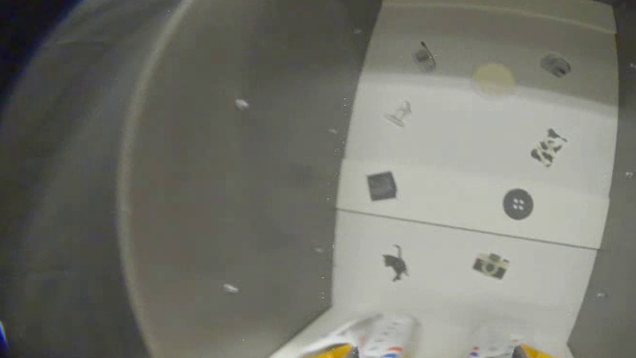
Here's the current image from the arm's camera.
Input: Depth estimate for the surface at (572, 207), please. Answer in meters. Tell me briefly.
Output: The z-distance from the camera to the surface at (572, 207) is 0.266m.
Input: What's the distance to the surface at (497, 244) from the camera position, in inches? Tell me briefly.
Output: From where the picture was taken, the surface at (497, 244) is about 12.1in away.
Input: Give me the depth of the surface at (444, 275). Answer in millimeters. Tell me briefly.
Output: From the lens, the surface at (444, 275) is about 335mm away.
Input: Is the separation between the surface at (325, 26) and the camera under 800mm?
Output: Yes
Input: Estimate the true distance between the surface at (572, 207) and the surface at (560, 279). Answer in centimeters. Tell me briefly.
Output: The distance from the surface at (572, 207) to the surface at (560, 279) is 10.5cm.
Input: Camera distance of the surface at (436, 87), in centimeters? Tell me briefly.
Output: From where the picture was taken, the surface at (436, 87) is about 36.3cm away.
